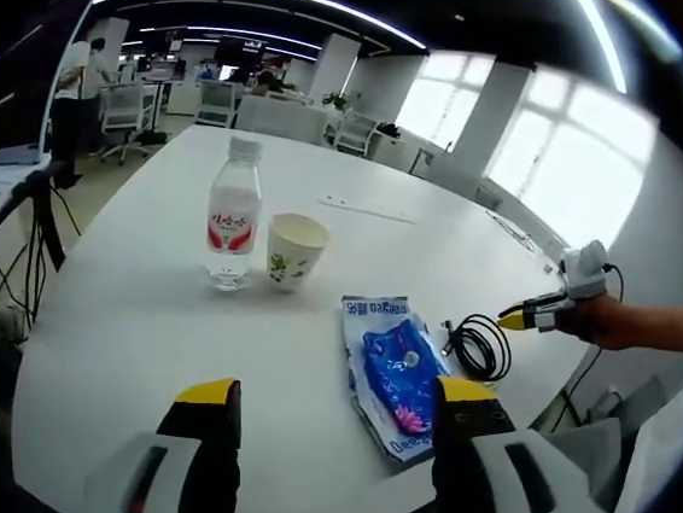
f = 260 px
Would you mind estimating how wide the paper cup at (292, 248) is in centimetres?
6.4 centimetres
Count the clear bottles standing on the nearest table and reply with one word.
One
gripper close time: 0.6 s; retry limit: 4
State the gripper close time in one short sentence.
The gripper close time is 0.6 s.
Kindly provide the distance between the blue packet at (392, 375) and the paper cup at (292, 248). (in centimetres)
17.6 centimetres
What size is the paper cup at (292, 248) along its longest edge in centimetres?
9.4 centimetres
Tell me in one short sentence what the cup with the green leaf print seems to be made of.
It seems to be made of paper.
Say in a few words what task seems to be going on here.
Handling tabletop items with grippers
